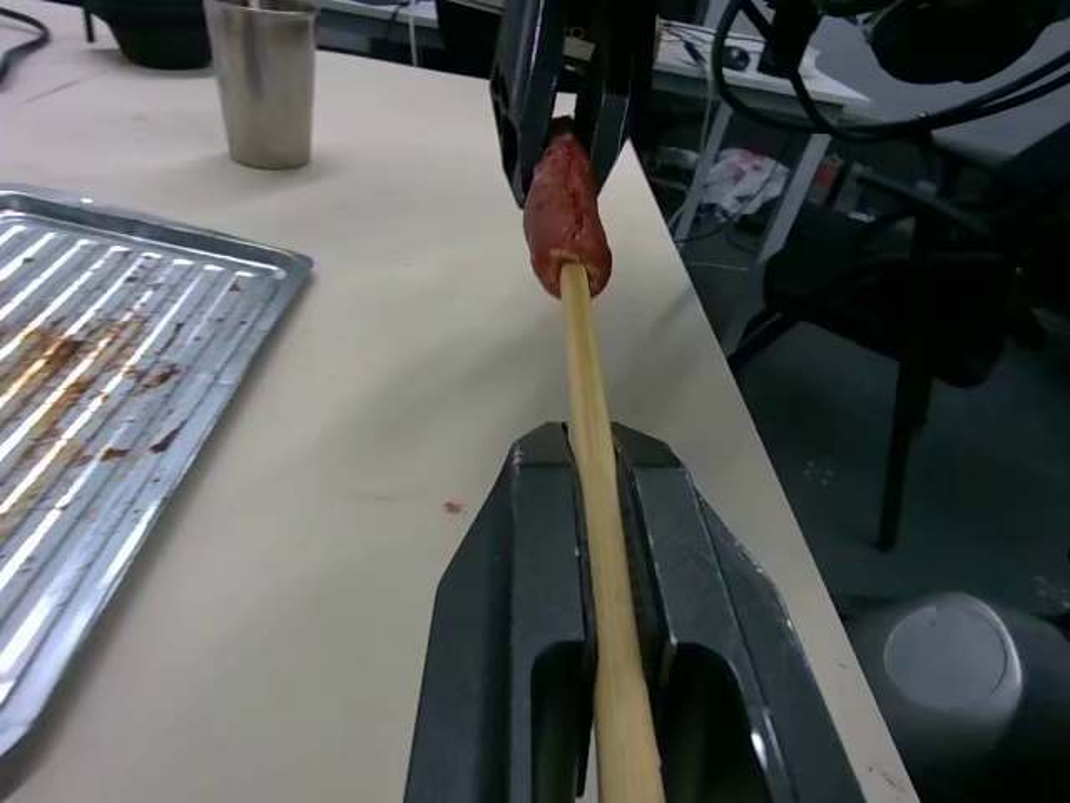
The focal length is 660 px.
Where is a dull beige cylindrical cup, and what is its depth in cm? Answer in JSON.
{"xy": [261, 37], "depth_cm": 35.2}
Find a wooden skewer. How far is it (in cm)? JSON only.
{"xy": [629, 765], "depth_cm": 5.7}
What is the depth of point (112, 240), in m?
0.284
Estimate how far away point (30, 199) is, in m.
0.289
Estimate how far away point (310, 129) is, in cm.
40.5
